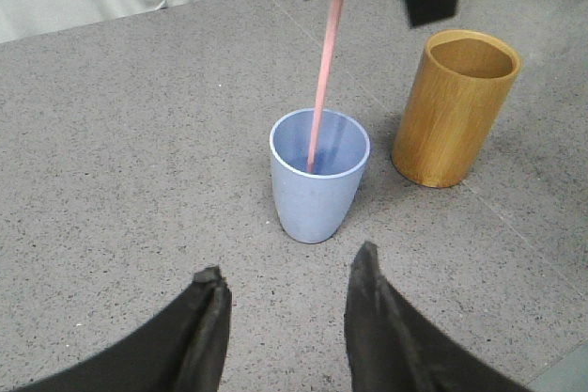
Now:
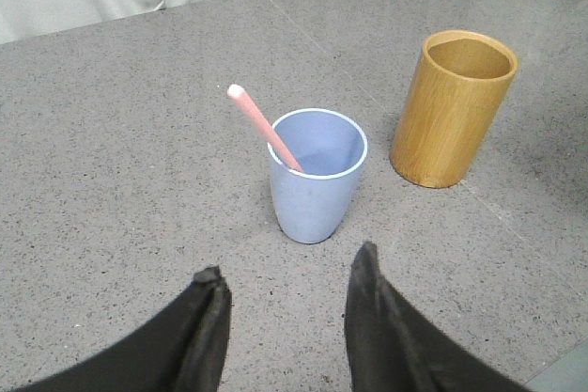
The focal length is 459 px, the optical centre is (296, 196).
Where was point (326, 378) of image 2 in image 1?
[328, 378]
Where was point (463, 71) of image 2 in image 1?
[465, 71]
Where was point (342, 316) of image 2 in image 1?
[343, 316]
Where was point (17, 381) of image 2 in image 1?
[19, 380]
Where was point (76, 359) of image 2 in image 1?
[78, 358]
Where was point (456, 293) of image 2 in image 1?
[457, 293]
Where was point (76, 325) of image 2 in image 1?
[78, 324]
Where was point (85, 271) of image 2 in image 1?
[86, 270]
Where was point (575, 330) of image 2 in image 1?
[577, 330]
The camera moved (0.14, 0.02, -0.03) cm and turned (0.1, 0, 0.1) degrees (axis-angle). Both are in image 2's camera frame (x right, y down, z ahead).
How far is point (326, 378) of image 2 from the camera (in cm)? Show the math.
Match in image 1: (328, 378)
Lens distortion: small
Without the rotation = (328, 378) rotated by (-0.1, 0, -0.1) degrees = (328, 379)
Disparity in x = 328 - 326 = 2 px, too small to triangulate
Depth ≈ 34.5 cm
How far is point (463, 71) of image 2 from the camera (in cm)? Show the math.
Match in image 1: (465, 71)
Lens distortion: small
Without the rotation = (465, 71) rotated by (-0.1, 0, -0.1) degrees = (465, 72)
Disparity in x = 465 - 463 = 2 px, too small to triangulate
Depth ≈ 45.2 cm
